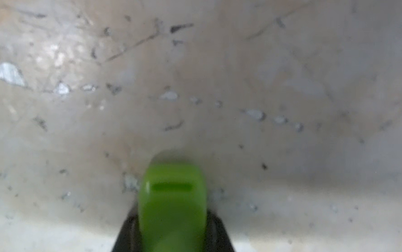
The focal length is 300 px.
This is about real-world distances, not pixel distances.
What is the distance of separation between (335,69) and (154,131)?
4.5cm

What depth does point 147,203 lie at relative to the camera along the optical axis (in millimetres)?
80

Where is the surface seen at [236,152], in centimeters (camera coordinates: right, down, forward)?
(0.9, 0.6, 8.5)

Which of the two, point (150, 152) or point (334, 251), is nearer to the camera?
point (150, 152)

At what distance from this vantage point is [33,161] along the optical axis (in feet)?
0.27

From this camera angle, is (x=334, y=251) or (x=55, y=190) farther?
(x=334, y=251)

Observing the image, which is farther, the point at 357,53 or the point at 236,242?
the point at 236,242

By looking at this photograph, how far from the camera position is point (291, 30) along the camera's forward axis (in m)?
0.07

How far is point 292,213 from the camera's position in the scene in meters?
0.10

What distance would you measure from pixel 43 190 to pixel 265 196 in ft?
0.21

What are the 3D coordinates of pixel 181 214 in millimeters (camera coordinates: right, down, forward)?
(-5, 20, 82)

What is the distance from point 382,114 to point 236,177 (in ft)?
0.13

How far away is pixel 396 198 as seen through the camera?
3.93 inches

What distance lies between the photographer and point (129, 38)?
0.06 m

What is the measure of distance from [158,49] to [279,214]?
2.35 inches

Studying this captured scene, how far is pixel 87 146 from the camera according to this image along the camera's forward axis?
80 millimetres

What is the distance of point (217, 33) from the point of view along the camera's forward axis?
66 millimetres
